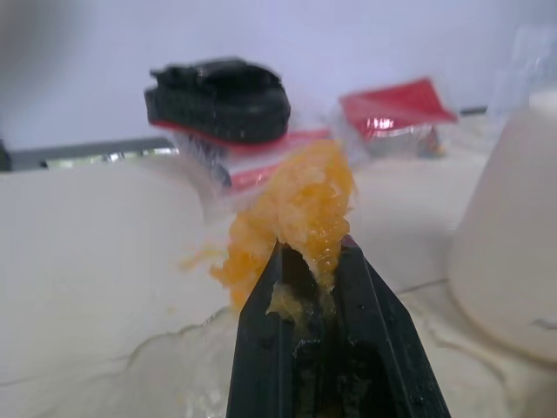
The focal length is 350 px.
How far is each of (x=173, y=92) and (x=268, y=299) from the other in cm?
40.7

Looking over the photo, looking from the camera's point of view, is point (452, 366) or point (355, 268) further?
point (452, 366)

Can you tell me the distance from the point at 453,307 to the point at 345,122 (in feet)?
1.07

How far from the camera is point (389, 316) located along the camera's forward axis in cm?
6.5

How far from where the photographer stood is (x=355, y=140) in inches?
18.87

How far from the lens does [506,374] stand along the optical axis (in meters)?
0.20

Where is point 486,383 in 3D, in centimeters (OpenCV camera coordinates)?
(12.5, 10.4, 20.0)

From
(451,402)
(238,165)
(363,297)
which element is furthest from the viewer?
(238,165)

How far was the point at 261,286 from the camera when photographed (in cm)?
6.9

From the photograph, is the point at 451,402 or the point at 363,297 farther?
the point at 451,402

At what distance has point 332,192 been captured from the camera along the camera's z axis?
78 mm

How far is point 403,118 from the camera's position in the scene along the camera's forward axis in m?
0.47

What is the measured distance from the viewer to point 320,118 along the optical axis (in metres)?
0.51

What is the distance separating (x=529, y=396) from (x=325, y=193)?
0.689 ft

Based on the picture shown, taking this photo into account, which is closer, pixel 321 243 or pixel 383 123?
pixel 321 243

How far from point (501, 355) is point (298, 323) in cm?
22.1

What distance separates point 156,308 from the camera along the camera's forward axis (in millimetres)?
254

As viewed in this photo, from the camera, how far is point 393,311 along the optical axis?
6.6cm

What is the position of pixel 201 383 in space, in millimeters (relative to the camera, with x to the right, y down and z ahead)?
(-44, 104, 202)

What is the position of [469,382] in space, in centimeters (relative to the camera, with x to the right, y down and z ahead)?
(11.5, 10.4, 20.1)

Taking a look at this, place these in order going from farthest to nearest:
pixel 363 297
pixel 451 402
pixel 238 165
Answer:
pixel 238 165 > pixel 451 402 > pixel 363 297

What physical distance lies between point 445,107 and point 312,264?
55.3 centimetres

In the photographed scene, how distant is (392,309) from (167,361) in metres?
0.19
